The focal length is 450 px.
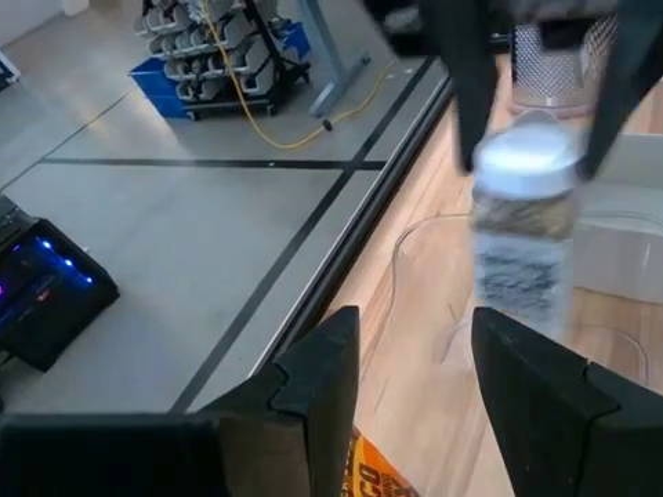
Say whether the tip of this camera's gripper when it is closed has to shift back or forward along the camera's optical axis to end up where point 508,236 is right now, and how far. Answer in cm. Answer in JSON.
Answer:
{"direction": "forward", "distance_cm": 7.0}

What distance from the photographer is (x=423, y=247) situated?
1.460 feet

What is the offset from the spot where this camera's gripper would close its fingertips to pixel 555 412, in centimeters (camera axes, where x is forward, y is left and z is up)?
(-4.5, -1.2, -0.4)

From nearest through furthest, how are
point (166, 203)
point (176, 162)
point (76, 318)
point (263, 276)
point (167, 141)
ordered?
1. point (263, 276)
2. point (76, 318)
3. point (166, 203)
4. point (176, 162)
5. point (167, 141)

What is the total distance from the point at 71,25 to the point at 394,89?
5.298 m

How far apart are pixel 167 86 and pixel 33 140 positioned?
1811 mm

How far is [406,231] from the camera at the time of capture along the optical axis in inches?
18.58

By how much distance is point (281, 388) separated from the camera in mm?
68

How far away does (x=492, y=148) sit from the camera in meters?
0.180

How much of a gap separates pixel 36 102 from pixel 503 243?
21.136 feet

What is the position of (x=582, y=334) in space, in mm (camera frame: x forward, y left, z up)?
(315, -187, -65)

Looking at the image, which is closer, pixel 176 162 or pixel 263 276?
pixel 263 276

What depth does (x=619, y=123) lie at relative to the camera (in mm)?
158

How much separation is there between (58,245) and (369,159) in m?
1.478

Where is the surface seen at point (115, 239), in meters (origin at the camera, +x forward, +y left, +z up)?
(2.708, 1.234, 0.051)

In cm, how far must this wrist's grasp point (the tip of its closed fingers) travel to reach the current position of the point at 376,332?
29.4

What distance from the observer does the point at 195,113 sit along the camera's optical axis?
359.0 cm

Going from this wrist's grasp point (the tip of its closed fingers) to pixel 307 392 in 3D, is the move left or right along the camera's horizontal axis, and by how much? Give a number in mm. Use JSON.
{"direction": "left", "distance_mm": 25}

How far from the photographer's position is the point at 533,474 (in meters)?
0.072

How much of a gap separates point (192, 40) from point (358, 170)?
154.7 centimetres

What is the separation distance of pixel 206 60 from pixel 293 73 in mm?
579

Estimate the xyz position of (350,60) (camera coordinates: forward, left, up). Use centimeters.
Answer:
(319.0, -14.0, 134.2)

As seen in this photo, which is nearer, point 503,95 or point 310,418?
point 310,418

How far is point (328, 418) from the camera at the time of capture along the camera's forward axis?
7.2cm

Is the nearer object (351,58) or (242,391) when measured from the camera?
(242,391)

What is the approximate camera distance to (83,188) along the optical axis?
344.7 cm

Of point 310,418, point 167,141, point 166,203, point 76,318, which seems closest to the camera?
point 310,418
